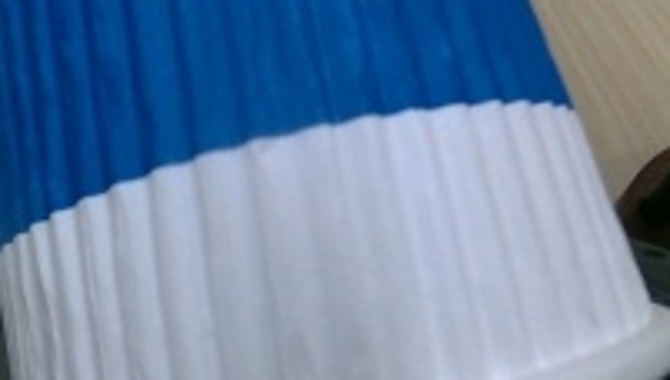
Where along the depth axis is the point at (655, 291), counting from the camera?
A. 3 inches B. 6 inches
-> A. 3 inches
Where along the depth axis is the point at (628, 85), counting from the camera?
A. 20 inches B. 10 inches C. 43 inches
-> B. 10 inches
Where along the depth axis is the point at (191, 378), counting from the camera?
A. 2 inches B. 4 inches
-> A. 2 inches
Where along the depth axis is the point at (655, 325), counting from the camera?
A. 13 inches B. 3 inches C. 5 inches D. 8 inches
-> B. 3 inches
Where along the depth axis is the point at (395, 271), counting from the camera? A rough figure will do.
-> 2 inches
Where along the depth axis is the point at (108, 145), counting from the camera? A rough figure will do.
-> 2 inches
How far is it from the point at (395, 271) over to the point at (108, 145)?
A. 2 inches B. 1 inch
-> B. 1 inch
